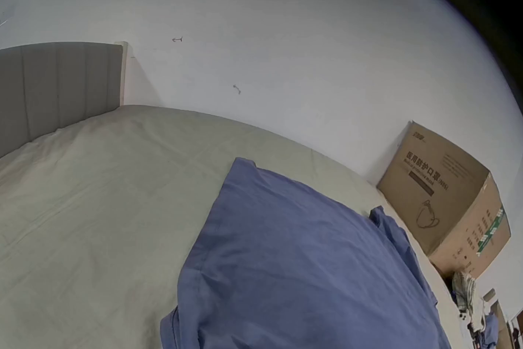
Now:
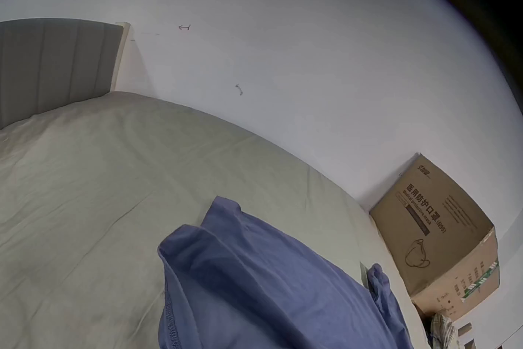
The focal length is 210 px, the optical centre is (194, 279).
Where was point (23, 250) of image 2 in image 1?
[83, 210]
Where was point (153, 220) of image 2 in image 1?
[188, 187]
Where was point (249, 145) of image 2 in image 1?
[254, 136]
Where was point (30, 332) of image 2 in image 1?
[98, 260]
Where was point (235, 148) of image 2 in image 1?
[242, 138]
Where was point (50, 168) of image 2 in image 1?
[91, 160]
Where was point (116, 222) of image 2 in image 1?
[159, 189]
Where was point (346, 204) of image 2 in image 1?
[352, 179]
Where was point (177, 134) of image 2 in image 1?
[191, 131]
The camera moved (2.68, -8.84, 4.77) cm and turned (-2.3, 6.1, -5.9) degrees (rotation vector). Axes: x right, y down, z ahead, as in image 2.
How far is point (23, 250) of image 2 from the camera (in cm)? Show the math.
Same point in image 1: (83, 210)
Lens distortion: too large to triangulate
Estimated depth ≈ 18.6 cm
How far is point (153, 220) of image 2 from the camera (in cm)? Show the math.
Same point in image 1: (188, 187)
Lens distortion: too large to triangulate
Estimated depth ≈ 27.2 cm
